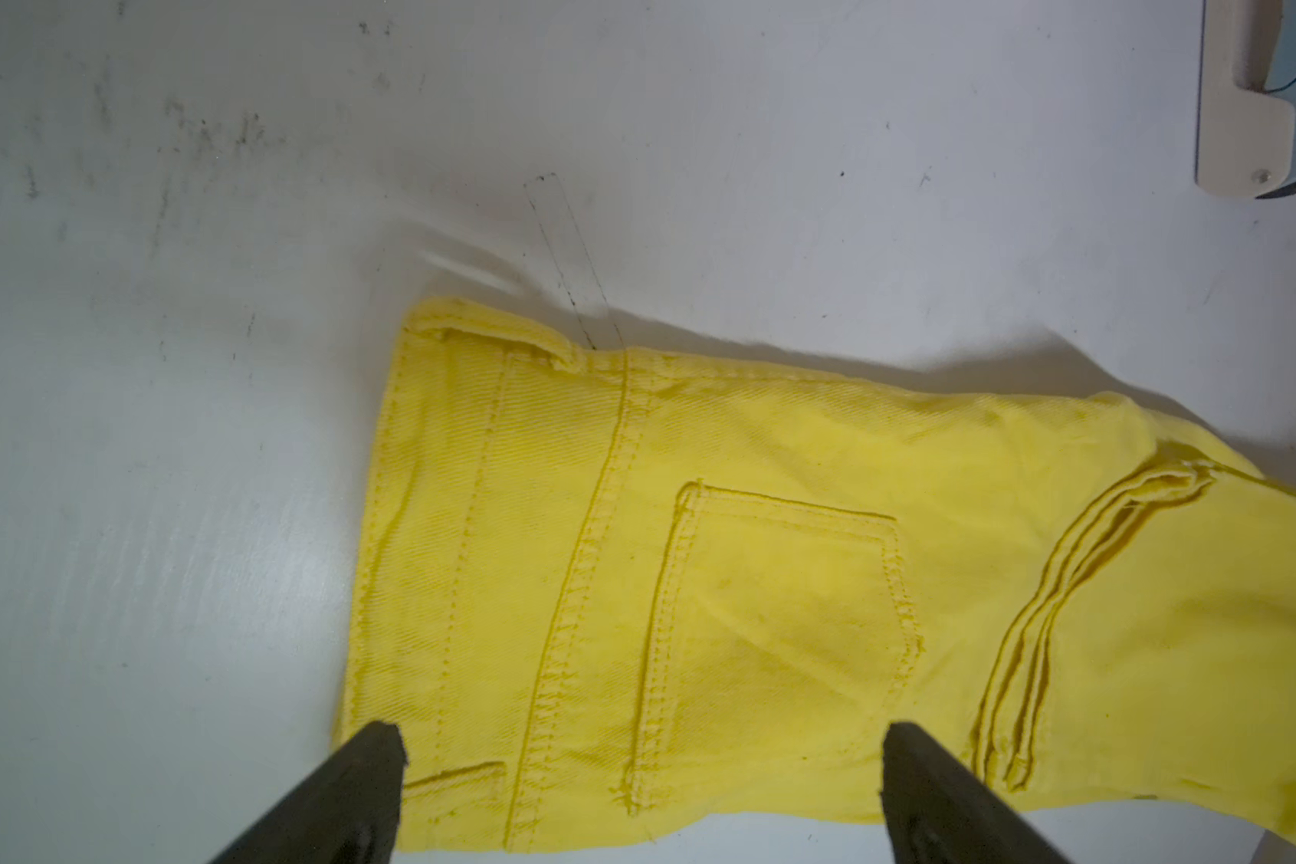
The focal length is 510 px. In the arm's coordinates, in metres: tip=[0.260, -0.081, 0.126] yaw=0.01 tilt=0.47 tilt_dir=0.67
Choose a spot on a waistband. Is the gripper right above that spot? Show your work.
Waistband: pixel (435, 558)
Where the gripper would land: (548, 566)
Gap right in the image ≈ -0.036 m
Gap up in the image ≈ 0.005 m
Image right, in the arm's axes = (cos(yaw), sin(yaw)) = (cos(0.01), sin(0.01)) = (1.000, 0.010)
Image up, in the arm's axes = (-sin(yaw), cos(yaw)) = (-0.010, 1.000)
Move = gap right · image right + gap up · image up = -0.036 · (1.000, 0.010) + 0.005 · (-0.010, 1.000) = (-0.036, 0.005) m
Target = tip + move = (0.260, -0.081) + (-0.036, 0.005) = (0.224, -0.076) m
Length of the move = √((-0.036)² + 0.005²) = 0.036 m
Lined up (within 0.02 m)? 0.036 ≥ 0.02, so no
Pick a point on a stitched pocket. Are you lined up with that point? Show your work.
Stitched pocket: pixel (779, 630)
Where the gripper would land: (548, 566)
Gap right in the image ≈ 0.095 m
Gap up in the image ≈ -0.039 m
Image right, in the arm's axes = (cos(yaw), sin(yaw)) = (cos(0.01), sin(0.01)) = (1.000, 0.010)
Image up, in the arm's axes = (-sin(yaw), cos(yaw)) = (-0.010, 1.000)
Move = gap right · image right + gap up · image up = 0.095 · (1.000, 0.010) + (-0.039) · (-0.010, 1.000) = (0.095, -0.038) m
Target = tip + move = (0.260, -0.081) + (0.095, -0.038) = (0.355, -0.119) m
Length of the move = √(0.095² + (-0.038)²) = 0.102 m
Lined up (within 0.02 m)? 0.102 ≥ 0.02, so no
